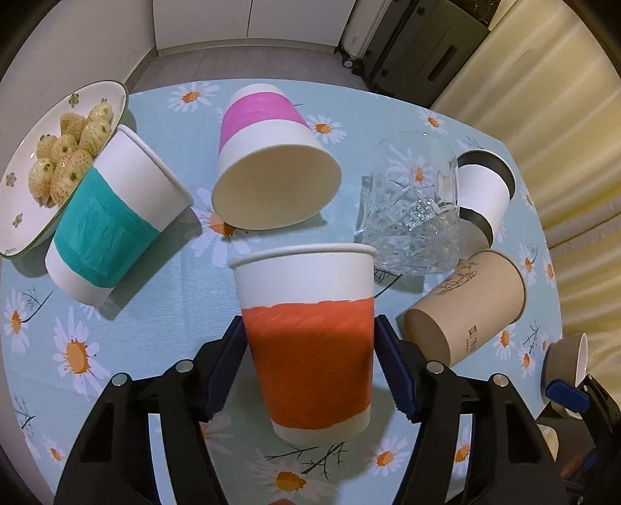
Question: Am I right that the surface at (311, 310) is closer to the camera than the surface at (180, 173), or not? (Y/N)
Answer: Y

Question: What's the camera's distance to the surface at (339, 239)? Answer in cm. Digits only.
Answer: 17.5

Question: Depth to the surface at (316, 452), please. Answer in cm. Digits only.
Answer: 12.6

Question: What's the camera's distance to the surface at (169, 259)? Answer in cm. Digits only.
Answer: 14.1

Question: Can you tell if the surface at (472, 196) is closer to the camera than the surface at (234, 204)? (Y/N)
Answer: N

